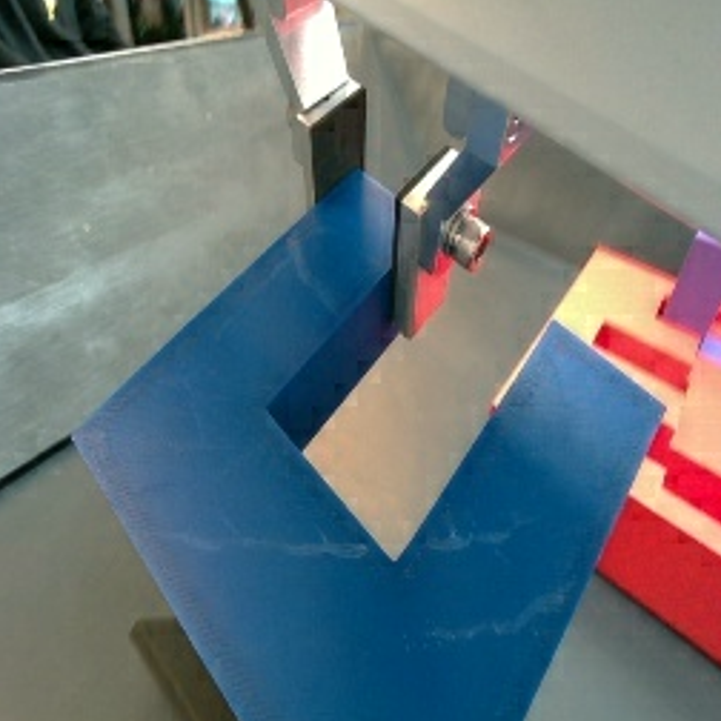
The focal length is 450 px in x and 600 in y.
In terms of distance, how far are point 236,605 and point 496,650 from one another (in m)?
0.053

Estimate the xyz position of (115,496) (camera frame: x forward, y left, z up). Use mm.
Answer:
(102, 57, -24)

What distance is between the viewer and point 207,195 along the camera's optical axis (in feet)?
1.321

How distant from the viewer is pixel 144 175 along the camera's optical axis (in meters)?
0.371

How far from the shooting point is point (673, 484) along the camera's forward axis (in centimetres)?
28.8

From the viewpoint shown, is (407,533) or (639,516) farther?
(407,533)

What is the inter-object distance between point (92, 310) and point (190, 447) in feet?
0.896

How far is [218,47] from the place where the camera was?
17.60 inches

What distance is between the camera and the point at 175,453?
4.16 inches

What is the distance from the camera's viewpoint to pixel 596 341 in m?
0.342

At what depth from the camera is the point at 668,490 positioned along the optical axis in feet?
0.952

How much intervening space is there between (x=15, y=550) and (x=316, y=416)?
0.768 feet

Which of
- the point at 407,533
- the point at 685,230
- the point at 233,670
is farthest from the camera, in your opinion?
the point at 685,230

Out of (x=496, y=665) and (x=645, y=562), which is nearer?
(x=496, y=665)

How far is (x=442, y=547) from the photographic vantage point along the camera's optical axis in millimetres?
97

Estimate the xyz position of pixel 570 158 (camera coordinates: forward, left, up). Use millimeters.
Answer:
(500, -234, 169)

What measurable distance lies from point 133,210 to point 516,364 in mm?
341

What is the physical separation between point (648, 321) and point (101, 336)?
42.0 cm

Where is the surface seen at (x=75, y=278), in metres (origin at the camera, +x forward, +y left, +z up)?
(0.323, 0.211, 0.045)

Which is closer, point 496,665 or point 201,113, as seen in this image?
point 496,665

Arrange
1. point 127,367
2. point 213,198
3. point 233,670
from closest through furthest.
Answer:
1. point 233,670
2. point 127,367
3. point 213,198

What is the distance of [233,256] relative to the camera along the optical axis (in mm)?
404

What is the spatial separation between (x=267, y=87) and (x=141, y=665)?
41.9 centimetres
